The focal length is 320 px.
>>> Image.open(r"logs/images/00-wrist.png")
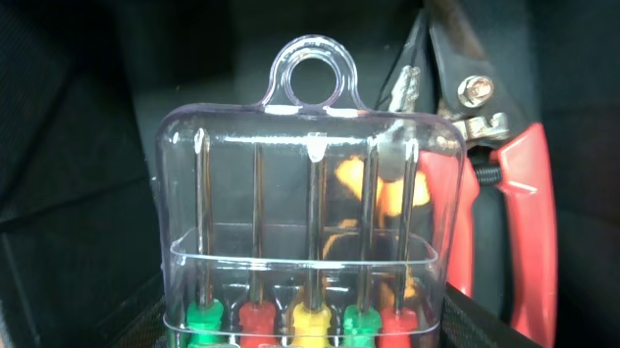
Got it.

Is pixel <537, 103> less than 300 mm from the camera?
yes
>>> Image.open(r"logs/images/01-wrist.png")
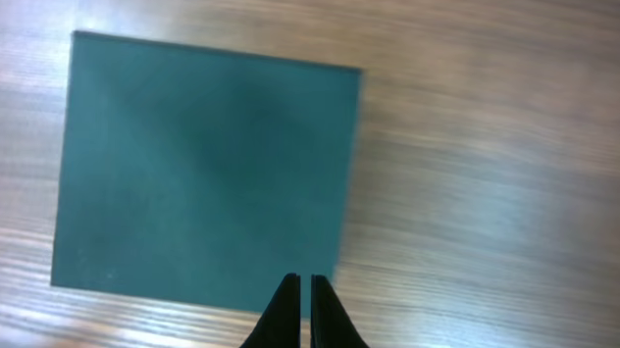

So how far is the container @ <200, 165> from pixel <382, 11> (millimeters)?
219 mm
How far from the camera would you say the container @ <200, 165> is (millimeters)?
219 mm
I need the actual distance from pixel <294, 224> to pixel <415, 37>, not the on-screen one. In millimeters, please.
212 mm
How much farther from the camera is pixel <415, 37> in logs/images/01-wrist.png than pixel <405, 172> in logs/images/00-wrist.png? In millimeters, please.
231 mm
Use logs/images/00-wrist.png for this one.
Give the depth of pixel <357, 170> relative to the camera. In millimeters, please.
66 mm
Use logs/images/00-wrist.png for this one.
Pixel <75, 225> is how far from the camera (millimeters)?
100 mm
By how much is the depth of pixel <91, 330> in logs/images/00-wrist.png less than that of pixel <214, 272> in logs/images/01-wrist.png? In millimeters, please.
123 mm
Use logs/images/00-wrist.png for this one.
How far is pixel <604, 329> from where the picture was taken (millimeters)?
120 mm
